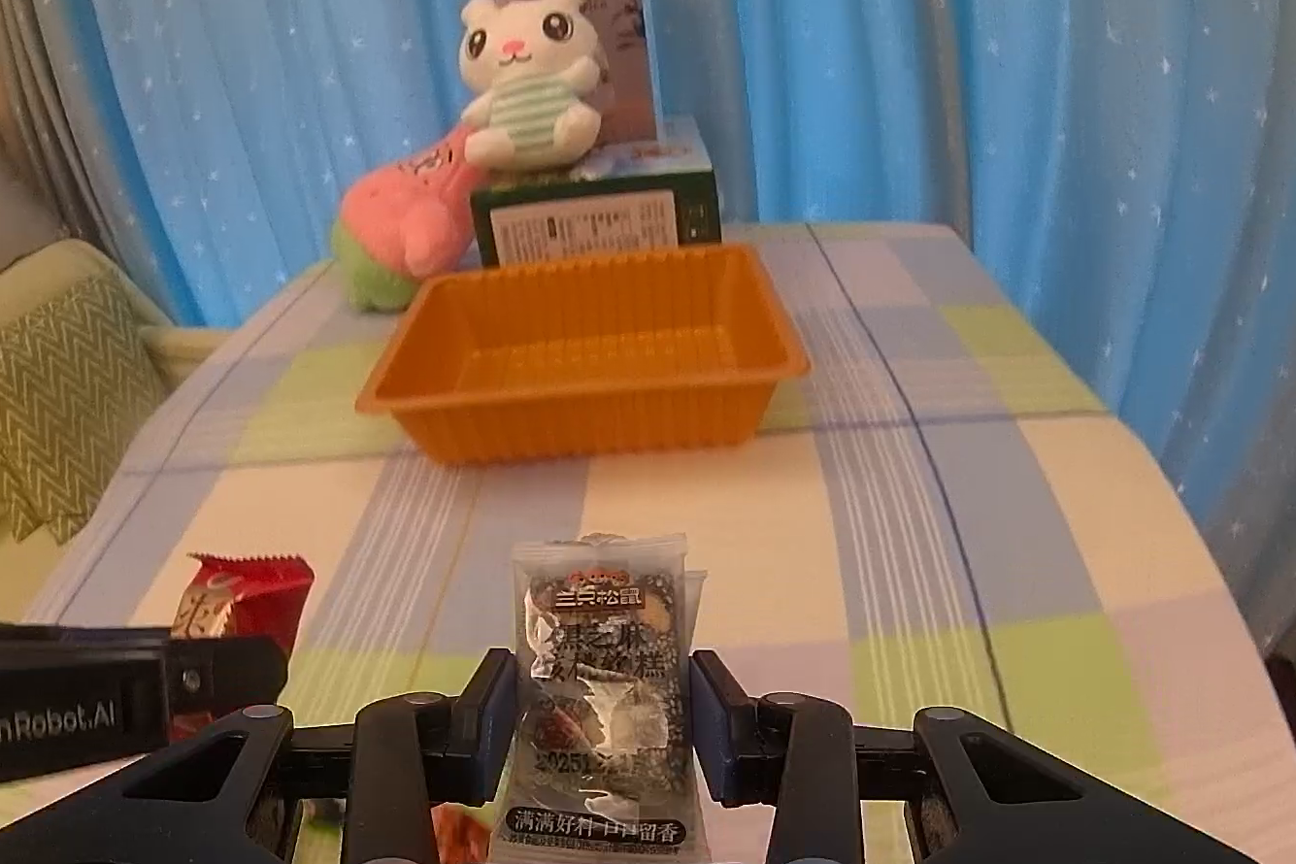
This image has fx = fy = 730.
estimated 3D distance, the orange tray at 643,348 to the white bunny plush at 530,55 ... 0.270 m
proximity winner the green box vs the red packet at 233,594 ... the red packet
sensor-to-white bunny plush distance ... 0.524 m
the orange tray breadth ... 0.275 m
